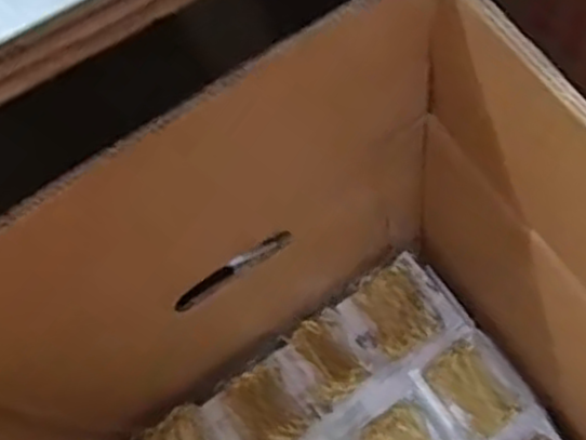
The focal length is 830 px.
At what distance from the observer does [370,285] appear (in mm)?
709

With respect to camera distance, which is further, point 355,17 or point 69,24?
point 355,17

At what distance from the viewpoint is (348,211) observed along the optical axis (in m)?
0.568

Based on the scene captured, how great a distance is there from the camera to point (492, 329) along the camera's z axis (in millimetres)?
702

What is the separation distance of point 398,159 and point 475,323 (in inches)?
8.69

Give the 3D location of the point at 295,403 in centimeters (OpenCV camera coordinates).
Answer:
(0.3, 15.1, 69.0)

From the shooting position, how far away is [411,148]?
537 millimetres

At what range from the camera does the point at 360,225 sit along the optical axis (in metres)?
0.603

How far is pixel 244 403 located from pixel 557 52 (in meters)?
0.382

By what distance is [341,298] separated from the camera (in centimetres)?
71.1

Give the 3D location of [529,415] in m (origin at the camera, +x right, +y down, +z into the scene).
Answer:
(0.187, 0.155, 0.648)

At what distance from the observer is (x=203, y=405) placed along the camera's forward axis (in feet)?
2.293

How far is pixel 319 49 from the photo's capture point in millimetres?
376

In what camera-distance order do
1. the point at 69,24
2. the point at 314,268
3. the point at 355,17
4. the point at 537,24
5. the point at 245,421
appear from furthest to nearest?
1. the point at 245,421
2. the point at 314,268
3. the point at 537,24
4. the point at 355,17
5. the point at 69,24

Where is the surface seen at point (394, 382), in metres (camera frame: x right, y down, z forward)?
(0.083, 0.132, 0.677)

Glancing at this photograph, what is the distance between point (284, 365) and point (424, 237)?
15.9 centimetres

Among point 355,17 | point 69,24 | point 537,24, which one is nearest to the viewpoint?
point 69,24

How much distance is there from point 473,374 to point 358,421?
10.0cm

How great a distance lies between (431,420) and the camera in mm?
659

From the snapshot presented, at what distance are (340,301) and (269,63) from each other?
0.372 metres

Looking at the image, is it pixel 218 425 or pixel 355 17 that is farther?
pixel 218 425

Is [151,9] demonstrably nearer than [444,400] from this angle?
Yes

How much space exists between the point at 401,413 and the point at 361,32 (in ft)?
1.226
